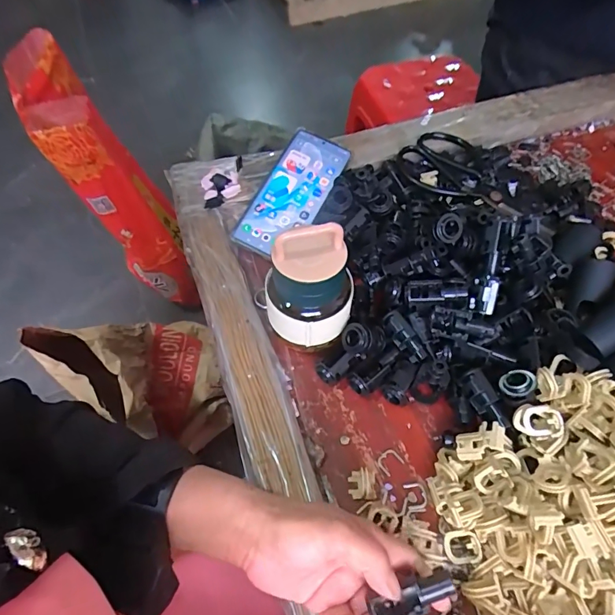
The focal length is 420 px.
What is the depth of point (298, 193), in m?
0.48
